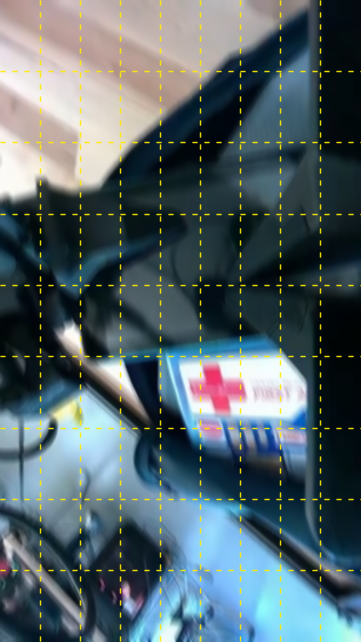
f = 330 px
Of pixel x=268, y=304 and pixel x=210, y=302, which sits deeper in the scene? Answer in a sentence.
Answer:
That's pixel x=210, y=302.
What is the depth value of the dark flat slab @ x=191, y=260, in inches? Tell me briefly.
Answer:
Around 7.1 in.
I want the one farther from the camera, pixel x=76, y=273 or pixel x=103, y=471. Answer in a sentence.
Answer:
Pixel x=103, y=471 is deeper.
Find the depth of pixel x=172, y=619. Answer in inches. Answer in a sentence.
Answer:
I'd say 112.8 in.
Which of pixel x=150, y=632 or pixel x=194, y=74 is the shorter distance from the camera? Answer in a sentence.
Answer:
Pixel x=194, y=74 sits closer.
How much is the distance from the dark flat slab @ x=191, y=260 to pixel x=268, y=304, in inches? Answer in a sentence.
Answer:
It's about 4.4 in.
